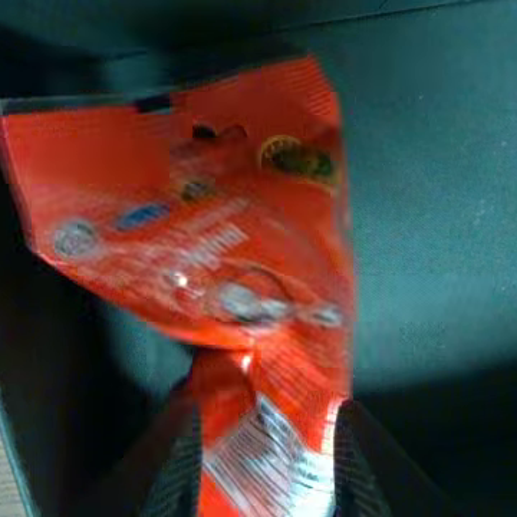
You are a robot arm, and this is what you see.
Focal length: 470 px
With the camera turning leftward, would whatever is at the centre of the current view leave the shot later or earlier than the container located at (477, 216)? later
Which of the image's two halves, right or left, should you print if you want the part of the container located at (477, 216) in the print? right
